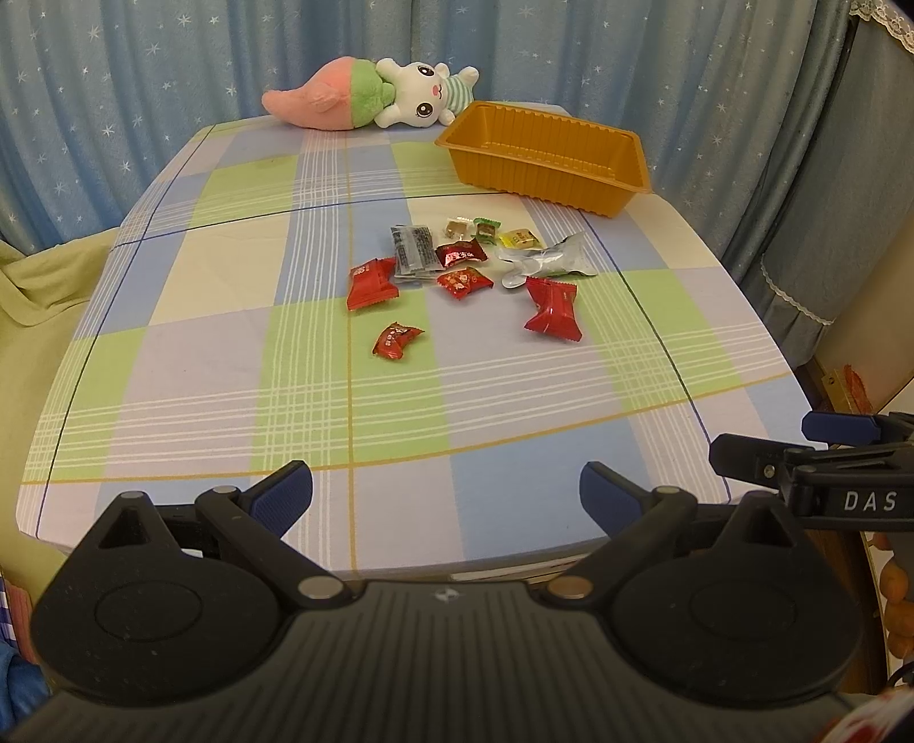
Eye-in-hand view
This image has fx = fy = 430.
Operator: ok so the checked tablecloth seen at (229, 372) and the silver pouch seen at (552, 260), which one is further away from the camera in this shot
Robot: the silver pouch
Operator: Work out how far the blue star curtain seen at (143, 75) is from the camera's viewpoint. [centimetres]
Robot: about 60.3 centimetres
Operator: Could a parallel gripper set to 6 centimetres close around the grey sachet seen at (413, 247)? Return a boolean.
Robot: true
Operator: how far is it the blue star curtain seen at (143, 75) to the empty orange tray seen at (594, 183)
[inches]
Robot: about 38.1 inches
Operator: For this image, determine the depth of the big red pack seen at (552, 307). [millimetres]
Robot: about 359 millimetres
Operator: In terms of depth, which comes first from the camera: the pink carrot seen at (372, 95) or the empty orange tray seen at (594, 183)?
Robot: the empty orange tray
